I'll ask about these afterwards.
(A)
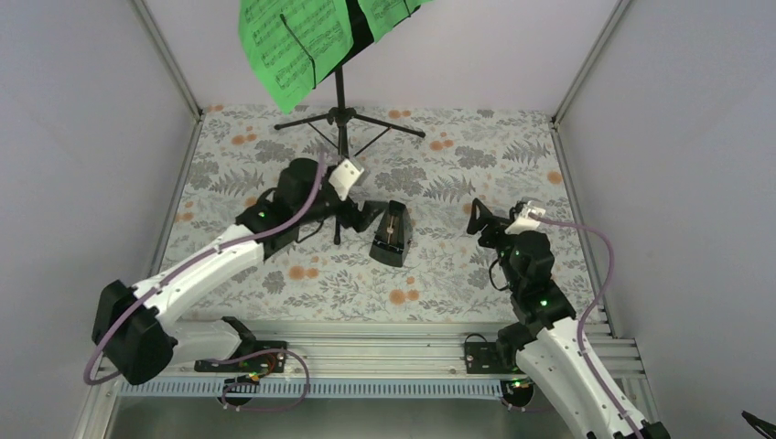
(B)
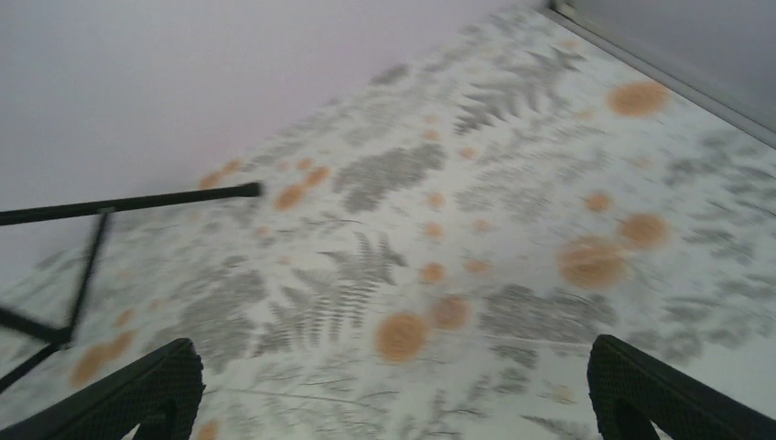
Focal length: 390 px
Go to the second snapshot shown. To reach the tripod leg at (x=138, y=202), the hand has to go left.
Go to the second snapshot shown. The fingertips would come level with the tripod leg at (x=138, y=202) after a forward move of 11.8 inches.
